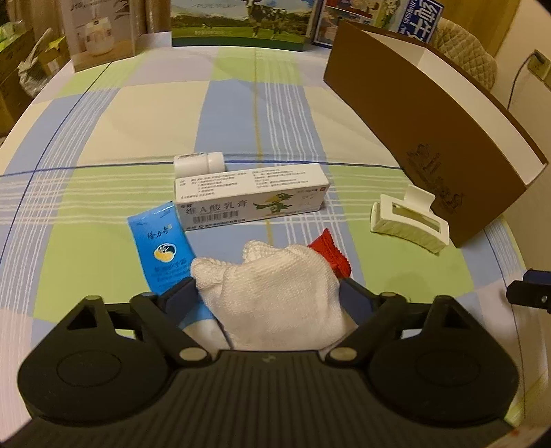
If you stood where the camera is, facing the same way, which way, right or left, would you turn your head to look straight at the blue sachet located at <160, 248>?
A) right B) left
B
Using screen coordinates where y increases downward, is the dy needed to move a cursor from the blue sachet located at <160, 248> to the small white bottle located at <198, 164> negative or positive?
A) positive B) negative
B
